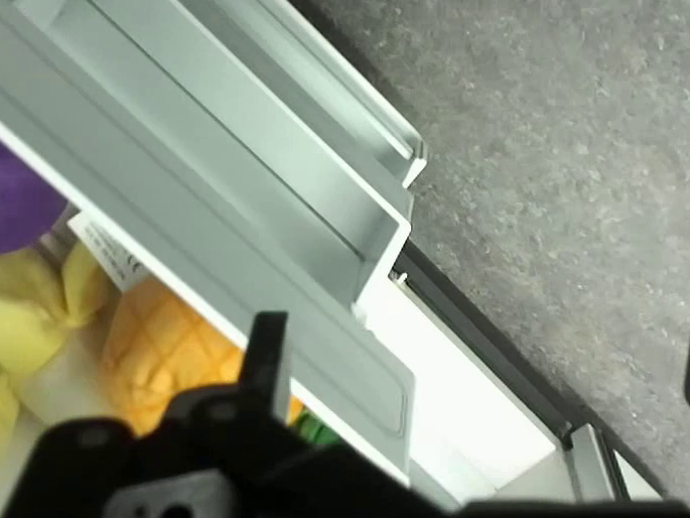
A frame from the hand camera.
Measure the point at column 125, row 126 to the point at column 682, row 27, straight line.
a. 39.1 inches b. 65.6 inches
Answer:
a.
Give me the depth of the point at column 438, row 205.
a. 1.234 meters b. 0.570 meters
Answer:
a.
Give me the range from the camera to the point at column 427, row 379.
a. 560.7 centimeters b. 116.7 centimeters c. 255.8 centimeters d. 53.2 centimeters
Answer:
b.
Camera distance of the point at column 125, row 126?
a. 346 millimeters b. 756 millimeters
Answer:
a.
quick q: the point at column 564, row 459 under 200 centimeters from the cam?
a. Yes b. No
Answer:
a.
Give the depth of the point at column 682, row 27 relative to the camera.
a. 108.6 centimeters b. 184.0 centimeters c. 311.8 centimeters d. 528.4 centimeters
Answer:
a.
